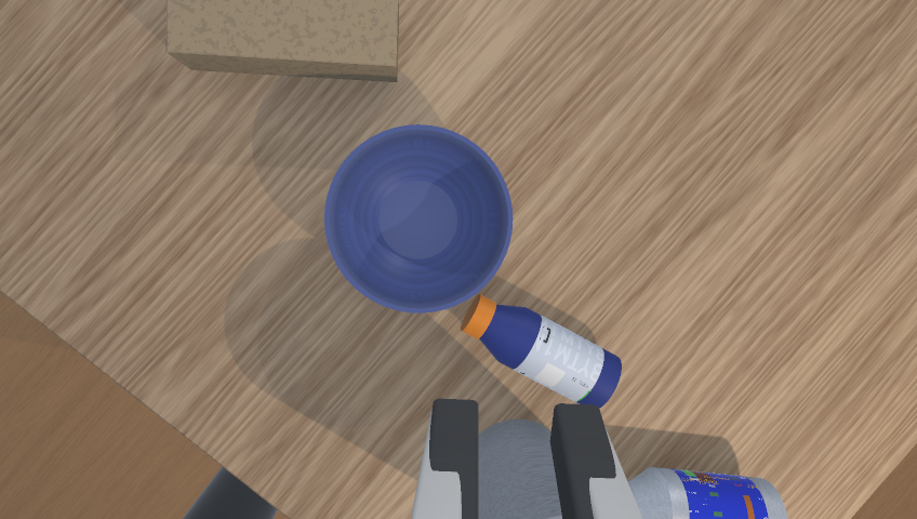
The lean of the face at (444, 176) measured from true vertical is 50 degrees.
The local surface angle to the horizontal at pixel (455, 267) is 46 degrees.
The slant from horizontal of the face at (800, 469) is 0 degrees.
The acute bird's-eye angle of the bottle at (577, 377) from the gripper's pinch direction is 27 degrees.
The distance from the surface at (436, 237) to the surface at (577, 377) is 14.3 centimeters.
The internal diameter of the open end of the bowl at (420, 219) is 11.6 centimeters.
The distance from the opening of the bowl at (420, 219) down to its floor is 5.1 centimeters.
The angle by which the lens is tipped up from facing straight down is 6 degrees.
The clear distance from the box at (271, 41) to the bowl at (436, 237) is 4.0 centimeters.
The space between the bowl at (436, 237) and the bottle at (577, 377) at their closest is 1.2 centimeters.
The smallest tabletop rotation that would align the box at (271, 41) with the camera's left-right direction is 2 degrees.
